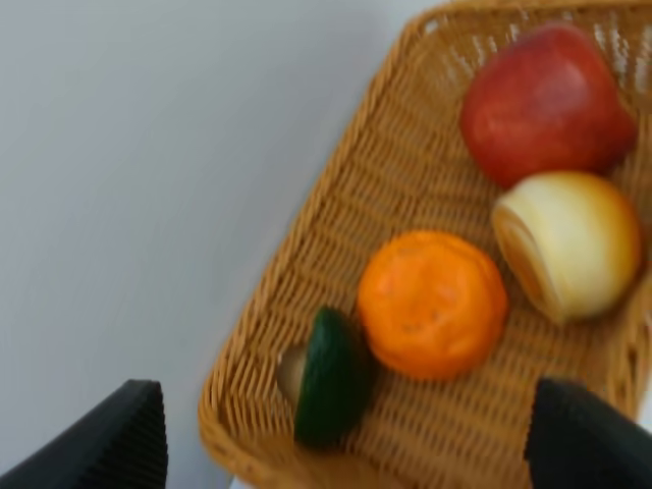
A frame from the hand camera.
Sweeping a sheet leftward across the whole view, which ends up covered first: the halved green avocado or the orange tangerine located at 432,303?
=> the orange tangerine
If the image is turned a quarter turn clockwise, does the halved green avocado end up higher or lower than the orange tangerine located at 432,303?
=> higher
